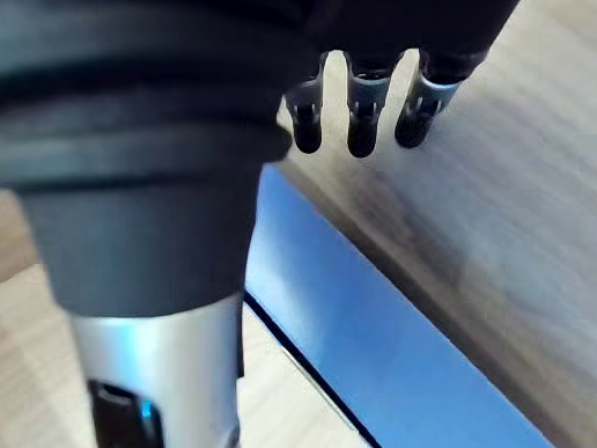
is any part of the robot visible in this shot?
yes, part of the robot is visible.
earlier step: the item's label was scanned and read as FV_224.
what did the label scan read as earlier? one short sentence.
the label read as FV_224.
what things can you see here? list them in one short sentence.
there's a black and silver robot part, some dark fingertips, a flat blue object and a light wood-look surface.
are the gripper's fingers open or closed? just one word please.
open
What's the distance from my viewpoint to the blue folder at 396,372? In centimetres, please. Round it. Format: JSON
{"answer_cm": 13}
